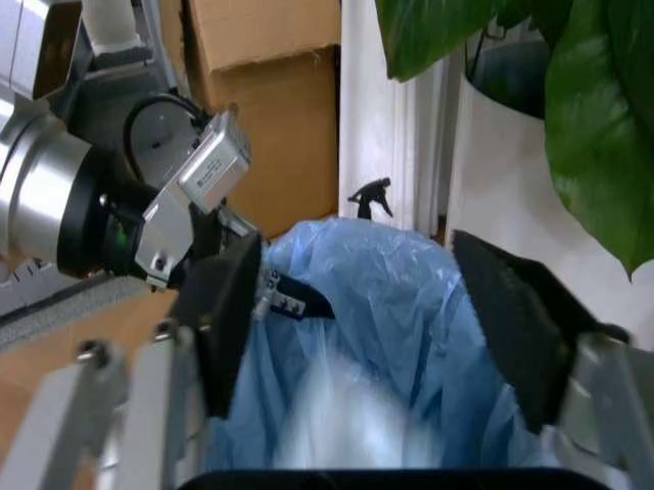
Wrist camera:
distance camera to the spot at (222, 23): 70 cm
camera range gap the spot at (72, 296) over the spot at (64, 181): 69 cm
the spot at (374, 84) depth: 73 cm
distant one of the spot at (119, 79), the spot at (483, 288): the spot at (119, 79)
